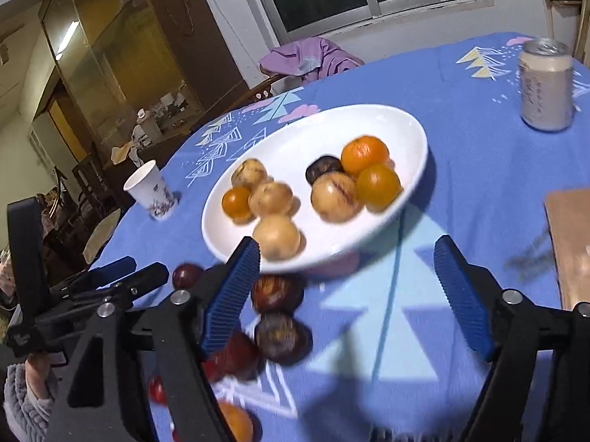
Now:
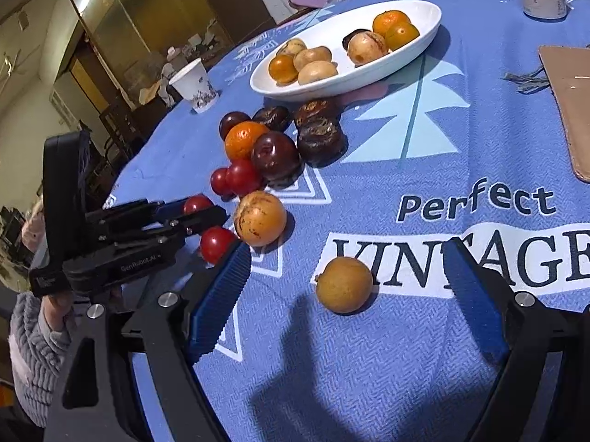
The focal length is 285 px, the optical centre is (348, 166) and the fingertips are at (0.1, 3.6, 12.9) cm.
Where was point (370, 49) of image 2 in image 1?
[337, 204]
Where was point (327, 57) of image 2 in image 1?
[287, 201]
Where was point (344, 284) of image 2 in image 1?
out of view
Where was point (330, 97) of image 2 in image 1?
[290, 274]
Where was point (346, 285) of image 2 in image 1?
out of view
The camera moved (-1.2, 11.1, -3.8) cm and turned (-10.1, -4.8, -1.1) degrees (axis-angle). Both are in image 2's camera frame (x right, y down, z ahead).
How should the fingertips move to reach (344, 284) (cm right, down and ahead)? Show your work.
In image 1: out of view, so can't triangulate
Estimated depth ≈ 12.3 cm
Right of the camera ≈ -0.2 cm
Down from the camera ≈ 5.4 cm
Offset = (right, down, depth) − fingertips = (-0.2, 5.4, 12.3) − (0.1, 3.6, 12.9) = (-0.3, 1.8, -0.6) cm
Between the fingers? maybe
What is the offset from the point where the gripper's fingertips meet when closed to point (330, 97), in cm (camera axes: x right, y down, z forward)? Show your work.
In image 1: (290, 274)
Lens distortion: small
With the camera's turn undone = (290, 274) rotated by (10.1, 4.8, 1.1) degrees = (315, 218)
Parallax in y = 218 − 97 = 121 px
Pixels from centre = 218 − 166 = 52 px
Depth = (focal length × move down − pixels from centre × move ahead) ÷ parallax = (285 × 11.1 − 52 × (-3.8)) ÷ 121 = (3163.5 − (-197.6)) ÷ 121 = 3361.1 ÷ 121 = 27.8 cm
Right of the camera ≈ -1.8 cm
Down from the camera ≈ -6.9 cm
Offset = (right, down, depth) − fingertips = (-1.8, -6.9, 27.8) − (0.1, 3.6, 12.9) = (-1.9, -10.5, 14.9) cm
Between the fingers? no
